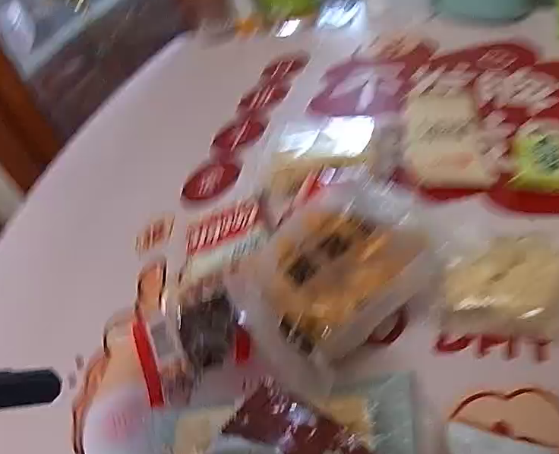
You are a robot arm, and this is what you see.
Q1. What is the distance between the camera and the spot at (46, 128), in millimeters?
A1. ~1110 mm.

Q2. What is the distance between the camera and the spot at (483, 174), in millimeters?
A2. ~300 mm.

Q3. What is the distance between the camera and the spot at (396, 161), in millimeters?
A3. ~332 mm.

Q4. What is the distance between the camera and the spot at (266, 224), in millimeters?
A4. ~332 mm.

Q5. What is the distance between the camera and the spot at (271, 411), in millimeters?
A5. ~199 mm.

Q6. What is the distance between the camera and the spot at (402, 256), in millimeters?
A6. ~225 mm.

